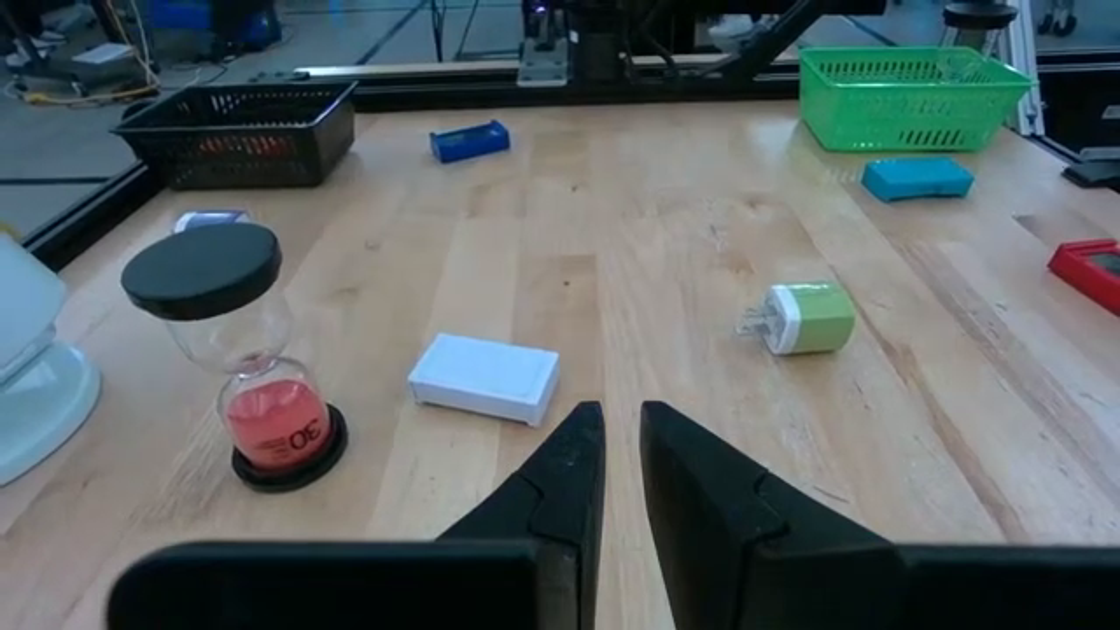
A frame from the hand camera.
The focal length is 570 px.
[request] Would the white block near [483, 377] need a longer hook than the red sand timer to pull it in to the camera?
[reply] Yes
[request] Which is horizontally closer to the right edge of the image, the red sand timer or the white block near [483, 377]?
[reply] The white block
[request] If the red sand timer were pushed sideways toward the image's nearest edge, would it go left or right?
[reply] Left
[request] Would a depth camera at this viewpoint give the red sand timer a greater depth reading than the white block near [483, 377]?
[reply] No
